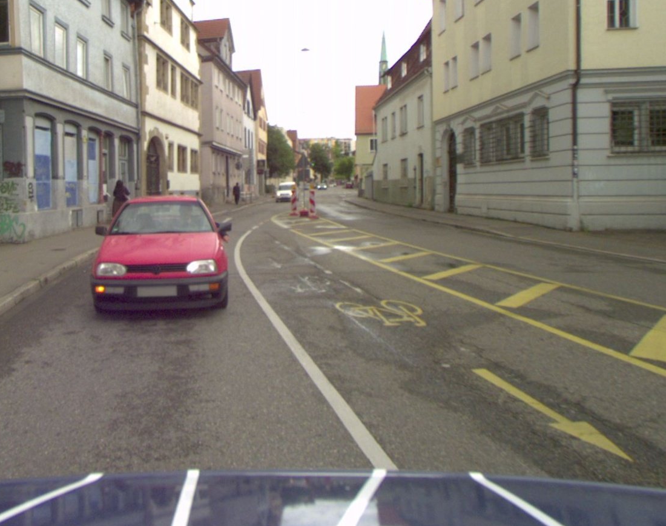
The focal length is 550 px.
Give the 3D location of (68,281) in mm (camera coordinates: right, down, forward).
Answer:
(-4805, 393, 9255)

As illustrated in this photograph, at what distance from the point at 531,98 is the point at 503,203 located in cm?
392

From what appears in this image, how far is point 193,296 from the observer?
6.36 metres

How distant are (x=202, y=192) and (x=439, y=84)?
16699 millimetres

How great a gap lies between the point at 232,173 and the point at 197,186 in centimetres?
1227

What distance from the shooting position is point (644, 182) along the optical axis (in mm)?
17846

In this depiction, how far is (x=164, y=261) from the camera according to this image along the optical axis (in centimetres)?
619

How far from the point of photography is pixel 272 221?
24076 millimetres

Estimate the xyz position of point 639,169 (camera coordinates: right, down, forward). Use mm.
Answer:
(8105, -2748, 17774)

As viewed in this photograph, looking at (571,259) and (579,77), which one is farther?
(579,77)

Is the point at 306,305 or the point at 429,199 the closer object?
the point at 306,305

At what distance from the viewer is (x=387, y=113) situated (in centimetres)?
3913

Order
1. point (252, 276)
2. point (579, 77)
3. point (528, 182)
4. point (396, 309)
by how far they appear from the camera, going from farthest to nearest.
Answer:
point (528, 182), point (579, 77), point (252, 276), point (396, 309)

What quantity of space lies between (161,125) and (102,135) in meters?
7.23

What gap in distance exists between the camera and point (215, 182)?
37343mm

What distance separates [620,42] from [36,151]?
53.7 feet

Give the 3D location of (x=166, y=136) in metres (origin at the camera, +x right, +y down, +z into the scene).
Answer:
(-8.23, -6.16, 25.55)

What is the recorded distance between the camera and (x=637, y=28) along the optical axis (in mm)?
17161

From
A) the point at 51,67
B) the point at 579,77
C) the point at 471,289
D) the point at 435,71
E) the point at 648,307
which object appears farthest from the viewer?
the point at 435,71

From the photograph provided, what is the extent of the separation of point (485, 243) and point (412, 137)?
17.9 metres

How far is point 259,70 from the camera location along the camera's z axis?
60.3m

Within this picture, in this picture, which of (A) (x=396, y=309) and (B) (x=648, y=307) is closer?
(A) (x=396, y=309)

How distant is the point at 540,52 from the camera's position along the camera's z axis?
18460 mm
